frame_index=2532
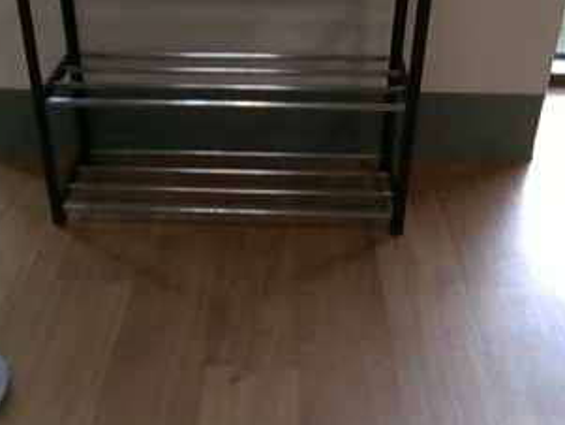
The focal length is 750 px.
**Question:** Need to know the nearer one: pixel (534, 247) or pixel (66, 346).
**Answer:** Pixel (66, 346)

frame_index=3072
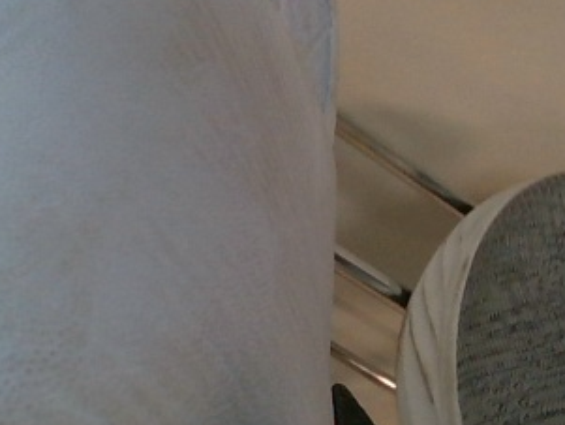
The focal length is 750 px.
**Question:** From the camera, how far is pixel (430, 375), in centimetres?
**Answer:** Approx. 22.7 centimeters

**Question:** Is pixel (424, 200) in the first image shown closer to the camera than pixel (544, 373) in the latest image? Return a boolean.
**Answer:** False

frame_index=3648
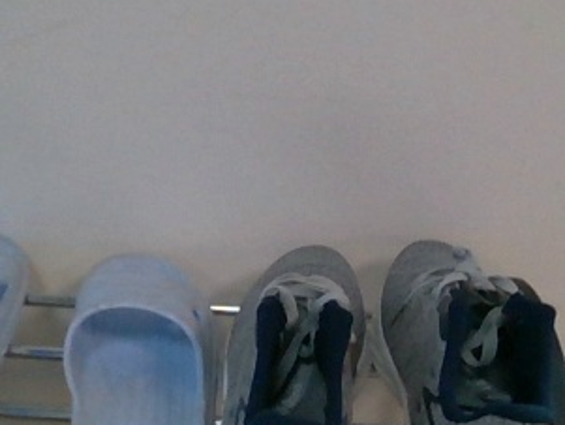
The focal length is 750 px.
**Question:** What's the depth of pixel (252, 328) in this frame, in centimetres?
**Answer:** Approx. 41.4 centimeters

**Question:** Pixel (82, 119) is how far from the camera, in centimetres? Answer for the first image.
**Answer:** Approx. 127.5 centimeters

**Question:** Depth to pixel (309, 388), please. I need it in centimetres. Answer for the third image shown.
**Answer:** Approx. 37.6 centimeters

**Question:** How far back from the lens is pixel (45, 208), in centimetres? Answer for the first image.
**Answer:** Approx. 114.4 centimeters

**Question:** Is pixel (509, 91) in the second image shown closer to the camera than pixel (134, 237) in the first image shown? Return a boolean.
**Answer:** True

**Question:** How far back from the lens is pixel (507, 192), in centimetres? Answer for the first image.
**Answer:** Approx. 121.4 centimeters

